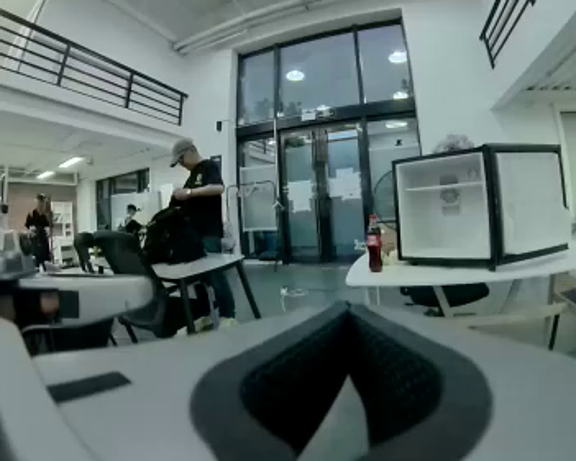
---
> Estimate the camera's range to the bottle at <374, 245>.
The depth is 1.00 meters.
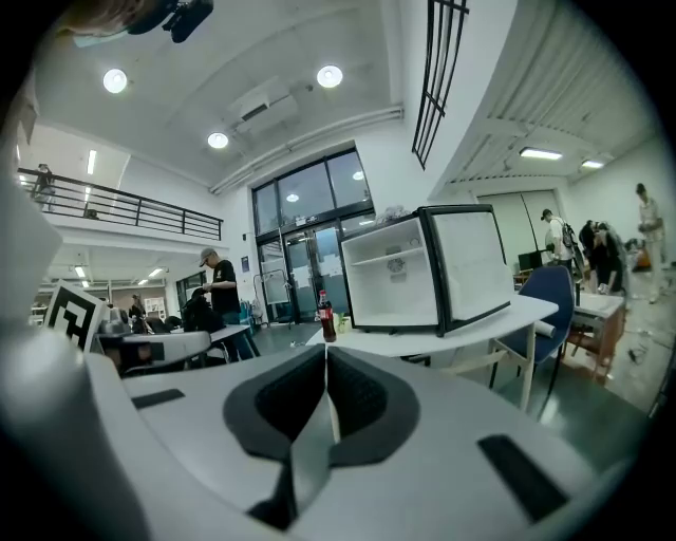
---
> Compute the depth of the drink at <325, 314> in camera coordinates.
I'd say 0.71 meters.
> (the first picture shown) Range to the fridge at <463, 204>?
About 0.97 meters from the camera.
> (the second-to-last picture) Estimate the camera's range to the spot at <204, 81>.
The depth is 4.72 meters.
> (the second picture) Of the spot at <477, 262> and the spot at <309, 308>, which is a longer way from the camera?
The spot at <309, 308> is further.
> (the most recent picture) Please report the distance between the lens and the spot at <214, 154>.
Estimated at 3.42 meters.
